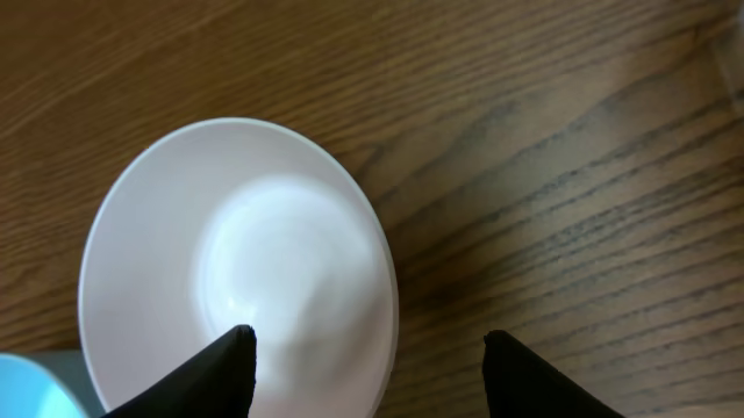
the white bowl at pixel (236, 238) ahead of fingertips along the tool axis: 8.0 centimetres
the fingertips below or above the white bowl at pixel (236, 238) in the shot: below
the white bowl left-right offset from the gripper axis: left 6.2 centimetres
